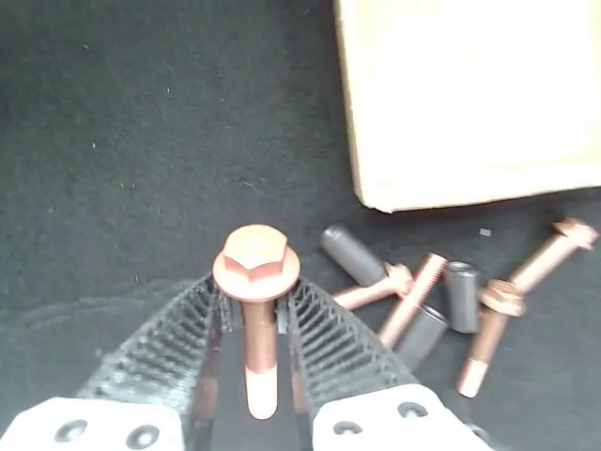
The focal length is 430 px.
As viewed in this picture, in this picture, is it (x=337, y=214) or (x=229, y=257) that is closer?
(x=229, y=257)

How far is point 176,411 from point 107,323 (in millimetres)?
177

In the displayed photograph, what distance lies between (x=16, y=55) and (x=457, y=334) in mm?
264

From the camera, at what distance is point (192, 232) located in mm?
222

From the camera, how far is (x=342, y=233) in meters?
0.212

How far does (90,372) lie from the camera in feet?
0.796

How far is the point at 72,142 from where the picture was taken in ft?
0.688

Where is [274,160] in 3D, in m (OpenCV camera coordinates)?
(-0.009, -0.030, 0.212)

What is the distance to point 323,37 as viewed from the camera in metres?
0.198

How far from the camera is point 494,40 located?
0.191 m

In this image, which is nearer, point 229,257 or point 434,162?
point 229,257

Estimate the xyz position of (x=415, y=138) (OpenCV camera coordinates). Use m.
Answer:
(0.058, -0.038, 0.201)

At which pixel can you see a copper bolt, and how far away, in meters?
(255,283), 0.115 meters

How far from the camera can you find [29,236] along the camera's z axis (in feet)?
0.727

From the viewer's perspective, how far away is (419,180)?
20.6 cm

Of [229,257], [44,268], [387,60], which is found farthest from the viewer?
[44,268]

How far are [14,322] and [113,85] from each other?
0.461 feet

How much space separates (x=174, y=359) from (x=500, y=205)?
0.187 m
